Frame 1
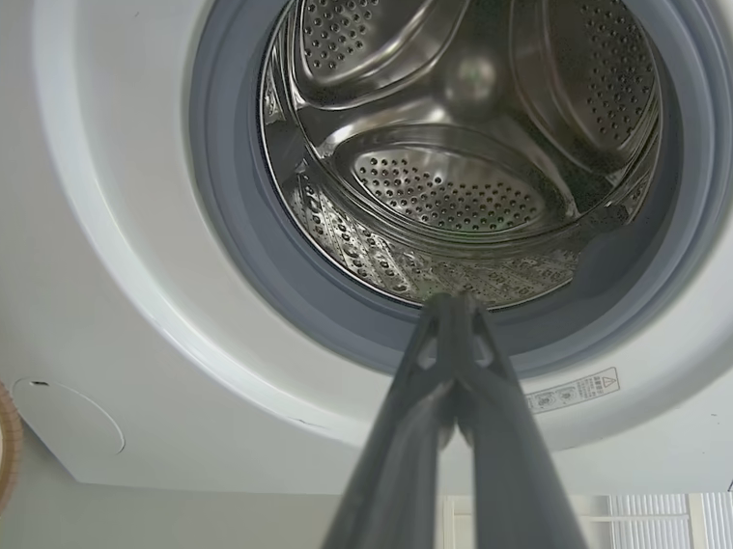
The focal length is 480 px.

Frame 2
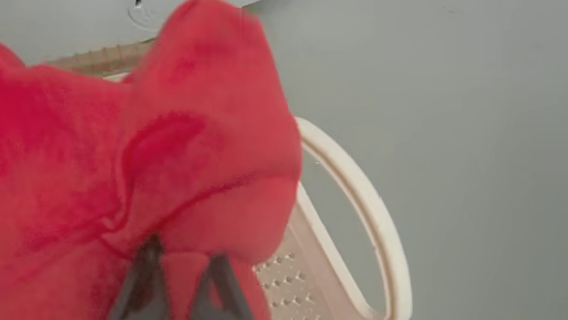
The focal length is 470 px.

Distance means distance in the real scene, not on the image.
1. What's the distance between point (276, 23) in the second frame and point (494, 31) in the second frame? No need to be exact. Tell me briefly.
Best guess: 9 inches.
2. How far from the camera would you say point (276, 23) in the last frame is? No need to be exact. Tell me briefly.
It's 17 inches away.
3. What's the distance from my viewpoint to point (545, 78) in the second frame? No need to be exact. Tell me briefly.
It's about 20 inches away.
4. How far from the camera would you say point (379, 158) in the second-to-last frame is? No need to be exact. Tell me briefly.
Looks like 28 inches.
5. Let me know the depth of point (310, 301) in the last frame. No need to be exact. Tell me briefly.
The depth is 12 inches.
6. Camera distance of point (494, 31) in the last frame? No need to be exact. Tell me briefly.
Roughly 20 inches from the viewpoint.
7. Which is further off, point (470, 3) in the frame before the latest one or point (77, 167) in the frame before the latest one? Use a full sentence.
Point (470, 3) in the frame before the latest one is further away.
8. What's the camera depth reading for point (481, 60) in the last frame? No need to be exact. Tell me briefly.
About 20 inches.
